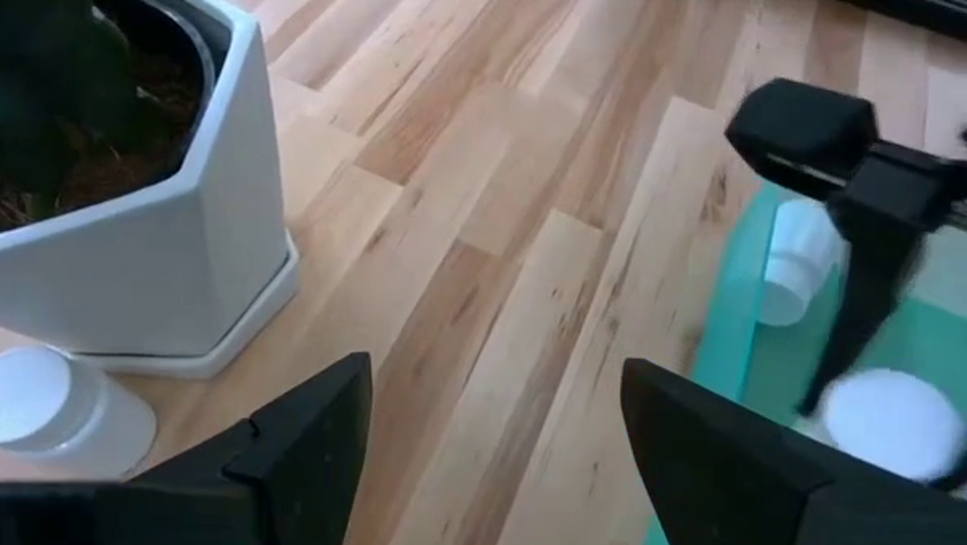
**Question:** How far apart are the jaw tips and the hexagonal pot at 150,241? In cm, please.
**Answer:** It's 12.2cm.

